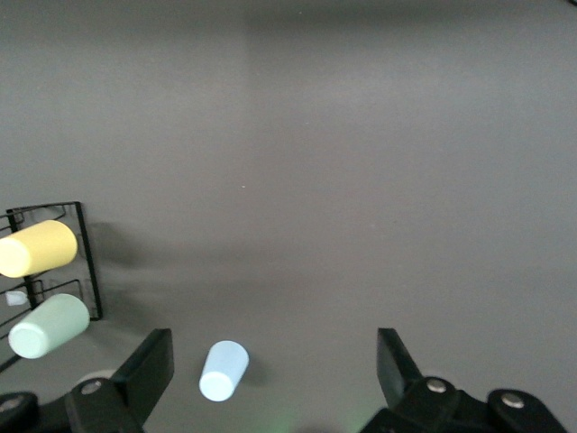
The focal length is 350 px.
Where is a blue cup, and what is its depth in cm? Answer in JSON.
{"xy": [223, 370], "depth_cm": 58.2}
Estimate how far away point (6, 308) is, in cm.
66.7
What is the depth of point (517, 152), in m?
0.548
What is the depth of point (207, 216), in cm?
60.1
